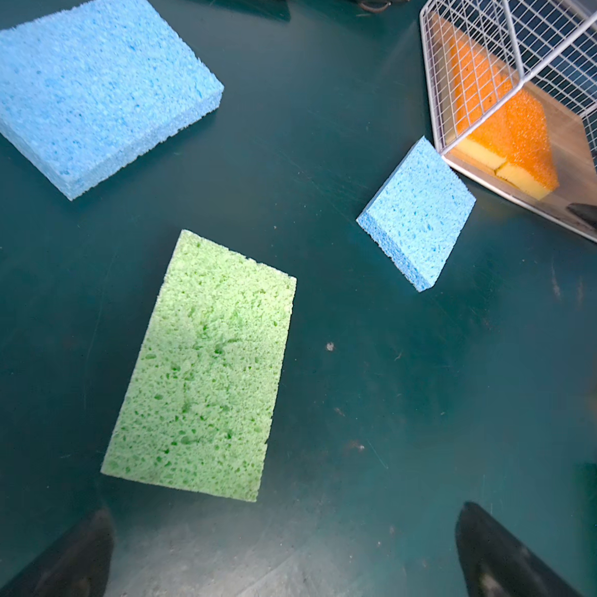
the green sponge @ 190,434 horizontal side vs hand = left
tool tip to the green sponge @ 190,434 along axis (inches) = 2.1
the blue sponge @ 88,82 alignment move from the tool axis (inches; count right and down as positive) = [-3.9, -4.3]
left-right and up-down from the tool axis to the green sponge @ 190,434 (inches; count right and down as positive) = [-1.6, 0.9]
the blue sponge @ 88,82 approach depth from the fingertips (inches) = 5.9
